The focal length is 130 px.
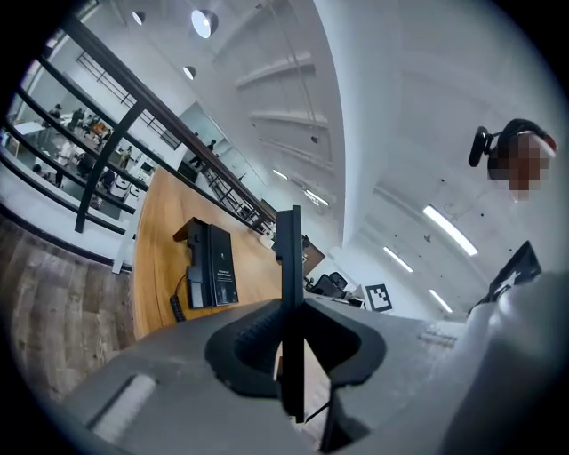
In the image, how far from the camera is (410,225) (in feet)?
9.643

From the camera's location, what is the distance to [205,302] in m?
0.216

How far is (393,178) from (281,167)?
15.046 ft

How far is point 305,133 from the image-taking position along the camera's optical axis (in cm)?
340.2

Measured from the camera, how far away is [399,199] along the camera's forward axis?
2.766 m

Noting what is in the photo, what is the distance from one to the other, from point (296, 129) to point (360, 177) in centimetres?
268.2

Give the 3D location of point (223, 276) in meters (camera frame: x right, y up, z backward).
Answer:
(-0.143, -0.106, -0.276)

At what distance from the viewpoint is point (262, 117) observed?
13.231 feet

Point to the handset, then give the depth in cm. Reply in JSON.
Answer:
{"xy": [289, 285], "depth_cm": 10.4}

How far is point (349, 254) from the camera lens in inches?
196.73

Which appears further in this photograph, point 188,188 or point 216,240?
point 188,188

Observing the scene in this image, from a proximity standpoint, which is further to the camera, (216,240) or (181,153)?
(181,153)

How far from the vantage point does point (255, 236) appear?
1108 millimetres

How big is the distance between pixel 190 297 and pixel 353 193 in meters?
2.810

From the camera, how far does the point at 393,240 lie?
400.1cm

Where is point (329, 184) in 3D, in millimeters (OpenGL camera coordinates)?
(1452, 1564, -4375)

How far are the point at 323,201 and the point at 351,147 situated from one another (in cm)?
367.7

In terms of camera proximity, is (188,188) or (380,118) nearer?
(188,188)
